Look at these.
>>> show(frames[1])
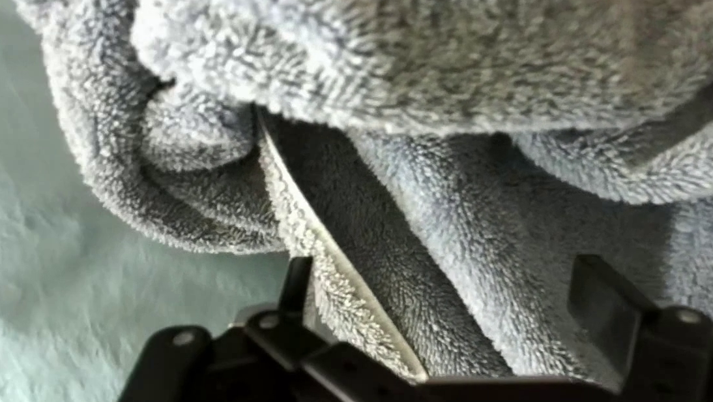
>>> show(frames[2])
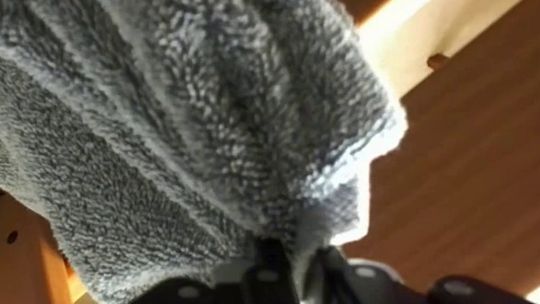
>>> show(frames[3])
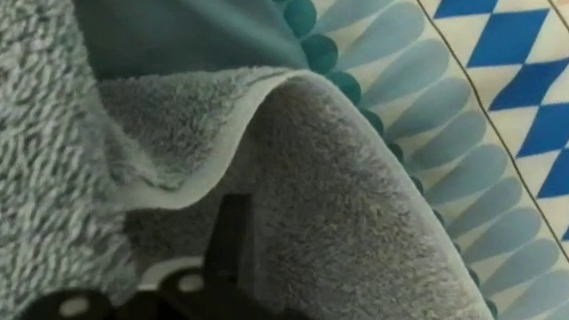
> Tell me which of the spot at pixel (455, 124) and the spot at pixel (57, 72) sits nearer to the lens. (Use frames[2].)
spot at pixel (57, 72)
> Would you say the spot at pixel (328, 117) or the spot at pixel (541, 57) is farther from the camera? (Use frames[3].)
spot at pixel (541, 57)
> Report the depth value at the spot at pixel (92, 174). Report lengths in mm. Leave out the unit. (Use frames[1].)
160
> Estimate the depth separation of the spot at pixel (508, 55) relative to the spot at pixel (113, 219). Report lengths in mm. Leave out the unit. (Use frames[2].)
143
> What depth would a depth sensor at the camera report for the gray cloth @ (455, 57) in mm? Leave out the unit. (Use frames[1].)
110
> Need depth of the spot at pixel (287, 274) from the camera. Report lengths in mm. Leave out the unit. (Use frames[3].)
247
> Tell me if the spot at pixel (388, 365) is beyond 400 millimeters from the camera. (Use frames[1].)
Nope
